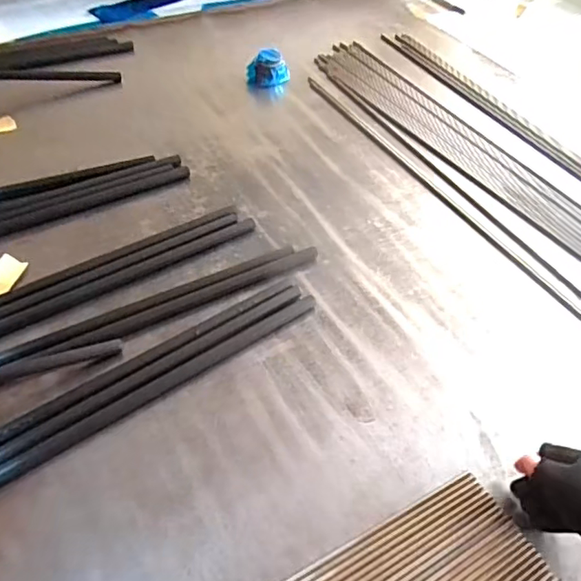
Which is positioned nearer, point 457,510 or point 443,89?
point 457,510

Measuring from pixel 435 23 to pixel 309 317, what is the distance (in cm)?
107.8

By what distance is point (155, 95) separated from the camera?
1056 mm

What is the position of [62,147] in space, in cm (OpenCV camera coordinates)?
(-39.2, -24.6, 93.1)

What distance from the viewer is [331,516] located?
0.553 metres

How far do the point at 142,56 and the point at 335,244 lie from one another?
2.154 ft

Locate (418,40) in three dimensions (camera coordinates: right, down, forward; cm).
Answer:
(30.2, -58.9, 127.9)

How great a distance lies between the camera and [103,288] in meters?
0.715

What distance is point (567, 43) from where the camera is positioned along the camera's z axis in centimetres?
136.0

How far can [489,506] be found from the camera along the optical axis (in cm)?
56.0

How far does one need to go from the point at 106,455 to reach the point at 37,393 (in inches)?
4.66

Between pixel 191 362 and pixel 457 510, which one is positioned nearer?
pixel 457 510

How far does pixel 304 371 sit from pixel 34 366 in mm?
318

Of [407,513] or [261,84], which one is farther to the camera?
[261,84]

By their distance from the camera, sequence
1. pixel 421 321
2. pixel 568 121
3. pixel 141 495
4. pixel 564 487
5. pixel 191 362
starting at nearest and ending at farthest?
pixel 564 487 < pixel 141 495 < pixel 191 362 < pixel 421 321 < pixel 568 121

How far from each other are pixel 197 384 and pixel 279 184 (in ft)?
1.302

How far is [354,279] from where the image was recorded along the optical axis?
77.0cm

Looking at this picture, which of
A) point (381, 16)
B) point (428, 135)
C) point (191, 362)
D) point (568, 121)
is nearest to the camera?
point (191, 362)

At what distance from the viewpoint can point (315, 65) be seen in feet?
3.850

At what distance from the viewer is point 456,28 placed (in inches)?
55.55

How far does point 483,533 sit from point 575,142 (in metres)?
0.855

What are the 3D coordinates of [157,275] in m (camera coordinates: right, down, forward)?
(-0.183, -0.020, 0.746)

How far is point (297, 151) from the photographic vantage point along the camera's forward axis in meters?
0.964
